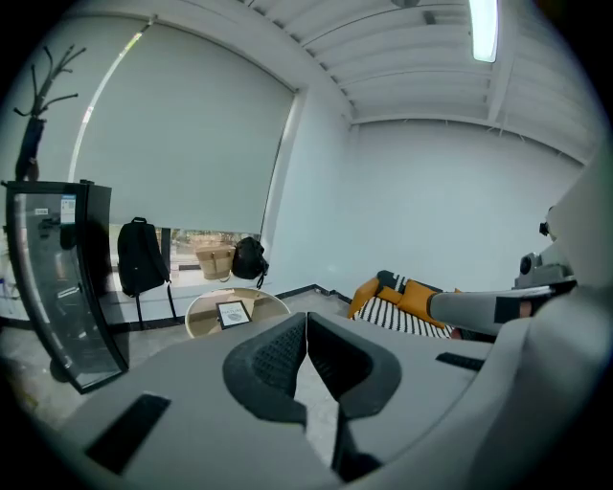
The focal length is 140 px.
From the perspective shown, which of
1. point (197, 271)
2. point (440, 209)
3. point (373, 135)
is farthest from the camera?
point (373, 135)

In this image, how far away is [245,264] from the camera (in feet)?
4.118

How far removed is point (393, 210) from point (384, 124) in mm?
1423

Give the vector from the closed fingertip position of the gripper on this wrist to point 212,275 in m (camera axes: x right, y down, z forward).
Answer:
(-0.850, 0.239, 1.040)

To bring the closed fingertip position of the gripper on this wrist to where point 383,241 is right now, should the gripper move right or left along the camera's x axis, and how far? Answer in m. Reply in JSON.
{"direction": "right", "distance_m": 1.042}

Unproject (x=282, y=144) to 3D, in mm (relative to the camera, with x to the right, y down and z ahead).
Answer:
(-288, -1168, 1512)

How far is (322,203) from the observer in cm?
197.0

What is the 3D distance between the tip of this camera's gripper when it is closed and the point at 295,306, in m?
1.839

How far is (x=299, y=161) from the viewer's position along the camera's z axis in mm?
1502

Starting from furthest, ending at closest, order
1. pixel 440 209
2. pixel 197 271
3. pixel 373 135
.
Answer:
pixel 373 135
pixel 440 209
pixel 197 271

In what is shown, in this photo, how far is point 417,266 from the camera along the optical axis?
156.7cm

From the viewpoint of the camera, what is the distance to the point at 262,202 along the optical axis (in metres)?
1.563

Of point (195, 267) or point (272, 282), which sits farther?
point (272, 282)

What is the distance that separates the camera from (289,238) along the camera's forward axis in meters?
1.684

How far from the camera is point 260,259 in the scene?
4.325ft

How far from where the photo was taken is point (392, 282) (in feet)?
5.428

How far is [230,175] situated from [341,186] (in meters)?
1.655

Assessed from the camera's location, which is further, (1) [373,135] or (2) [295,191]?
(1) [373,135]

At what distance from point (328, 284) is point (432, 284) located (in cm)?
152.4

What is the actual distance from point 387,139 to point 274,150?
169.2cm

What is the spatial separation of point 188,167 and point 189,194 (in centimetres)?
22.5

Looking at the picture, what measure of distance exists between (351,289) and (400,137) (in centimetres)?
242.1

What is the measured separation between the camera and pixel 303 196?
167.7 cm

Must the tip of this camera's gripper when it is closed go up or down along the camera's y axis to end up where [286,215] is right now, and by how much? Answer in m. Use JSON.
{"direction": "up", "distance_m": 0.348}

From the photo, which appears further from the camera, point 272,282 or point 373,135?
point 373,135

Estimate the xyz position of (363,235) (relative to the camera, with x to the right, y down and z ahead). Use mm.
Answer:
(825, -96, 2019)

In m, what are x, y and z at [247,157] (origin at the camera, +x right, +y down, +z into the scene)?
(-0.592, -0.859, 1.281)
